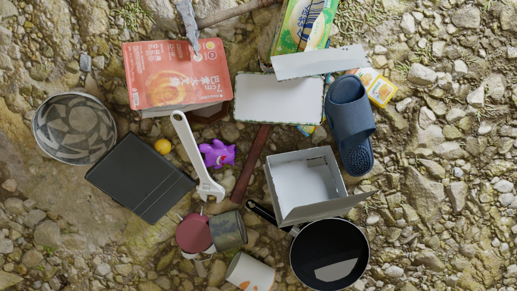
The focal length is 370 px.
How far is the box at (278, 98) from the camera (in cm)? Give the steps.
Edge pixels: (234, 95), (323, 100)
Real size ≈ 20.5 cm
Size in pixels = √((323 - 234)² + (100 - 95)²) = 89 px
Distance = focal length · real size / size in pixels = 370 · 20.5 / 89 = 85.2 cm
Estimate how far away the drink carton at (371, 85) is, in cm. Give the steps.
Edge pixels: (346, 71), (387, 103)
Real size ≈ 12.3 cm
Size in pixels = √((387 - 346)² + (103 - 71)²) = 52 px
Distance = focal length · real size / size in pixels = 370 · 12.3 / 52 = 87.5 cm
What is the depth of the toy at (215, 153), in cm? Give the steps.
Edge pixels: (199, 150), (236, 150)
Real size ≈ 9.1 cm
Size in pixels = 236 - 199 = 37 px
Distance = focal length · real size / size in pixels = 370 · 9.1 / 37 = 91.0 cm
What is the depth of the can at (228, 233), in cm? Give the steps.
Edge pixels: (223, 213), (233, 248)
Real size ≈ 9.0 cm
Size in pixels = √((233 - 223)² + (248 - 213)²) = 36 px
Distance = focal length · real size / size in pixels = 370 · 9.0 / 36 = 92.5 cm
